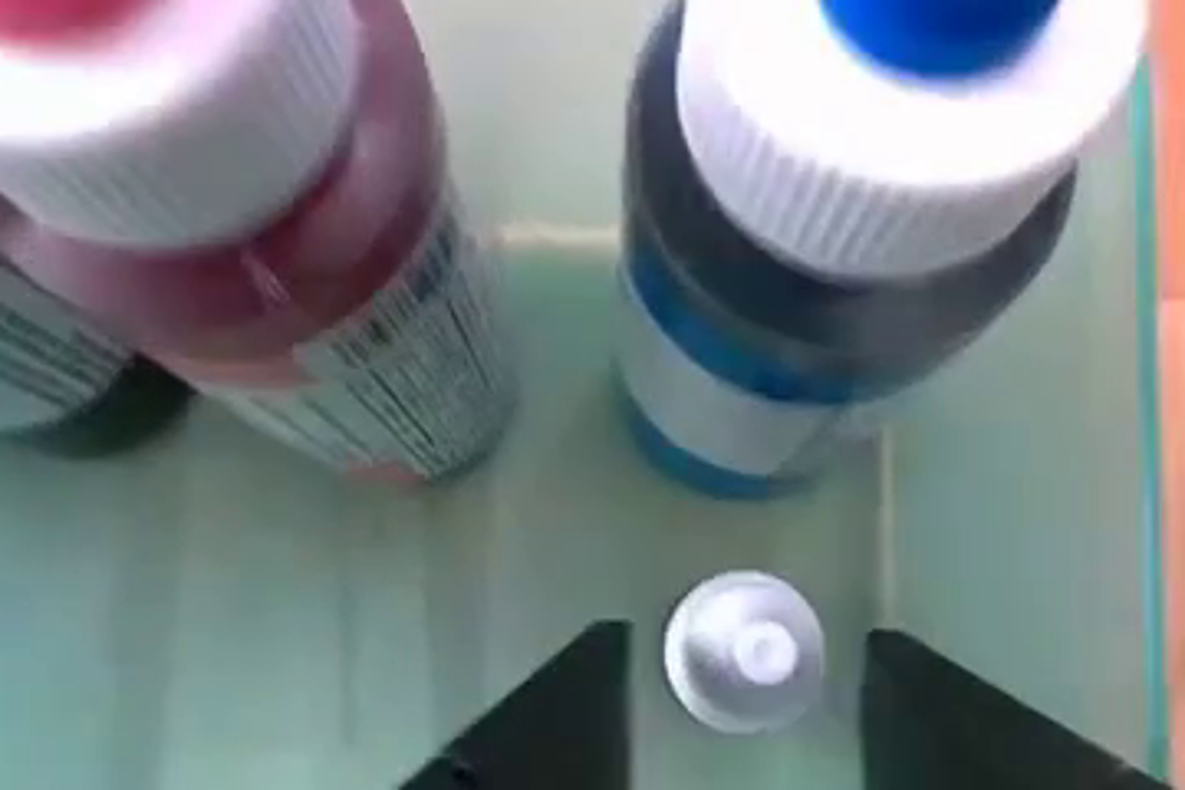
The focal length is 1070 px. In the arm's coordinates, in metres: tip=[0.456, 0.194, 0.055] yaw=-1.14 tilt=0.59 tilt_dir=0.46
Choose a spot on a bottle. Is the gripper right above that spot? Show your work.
Bottle: pixel (195, 120)
Spot straight below the gripper: (760, 691)
Offset right in the image ≈ -0.035 m
Offset up in the image ≈ 0.027 m
Image right, in the arm's axes = (cos(yaw), sin(yaw)) = (cos(-1.14), sin(-1.14)) = (0.418, -0.909)
Image up, in the arm's axes = (-sin(yaw), cos(yaw)) = (0.909, 0.418)
Move = offset right · image right + offset up · image up = -0.035 · (0.418, -0.909) + 0.027 · (0.909, 0.418) = (0.010, 0.043) m
Target = tip + move = (0.456, 0.194) + (0.010, 0.043) = (0.466, 0.237) m
Distance to move = √(0.010² + 0.043²) = 0.044 m
Lined up (within 0.02 m)? 0.044 ≥ 0.02, so no
